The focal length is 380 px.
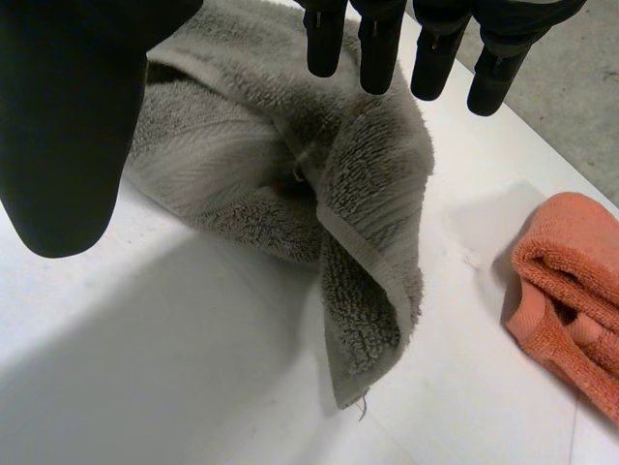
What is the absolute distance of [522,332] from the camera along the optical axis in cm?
25.6

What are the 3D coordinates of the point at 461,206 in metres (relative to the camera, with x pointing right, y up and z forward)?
(0.136, 0.020, 0.331)

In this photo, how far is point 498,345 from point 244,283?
0.179 m

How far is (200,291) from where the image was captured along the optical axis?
18.0 cm

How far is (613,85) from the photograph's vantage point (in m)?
0.495

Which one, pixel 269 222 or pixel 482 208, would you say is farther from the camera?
pixel 482 208

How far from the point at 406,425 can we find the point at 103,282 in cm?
16.0

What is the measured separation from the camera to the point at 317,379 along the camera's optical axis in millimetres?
183

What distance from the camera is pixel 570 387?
0.865 feet

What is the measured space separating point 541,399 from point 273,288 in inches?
7.60

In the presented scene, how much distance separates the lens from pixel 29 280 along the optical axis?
0.150 m

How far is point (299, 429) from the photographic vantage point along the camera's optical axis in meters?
0.167

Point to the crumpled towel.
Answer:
(280, 145)

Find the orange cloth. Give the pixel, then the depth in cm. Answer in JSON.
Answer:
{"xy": [571, 281], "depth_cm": 25.2}

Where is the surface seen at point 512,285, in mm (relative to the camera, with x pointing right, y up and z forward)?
(163, -44, 300)

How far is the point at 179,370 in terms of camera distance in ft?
0.518

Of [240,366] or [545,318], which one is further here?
[545,318]

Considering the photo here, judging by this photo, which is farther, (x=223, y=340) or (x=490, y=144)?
(x=490, y=144)

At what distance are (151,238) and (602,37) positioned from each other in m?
0.595
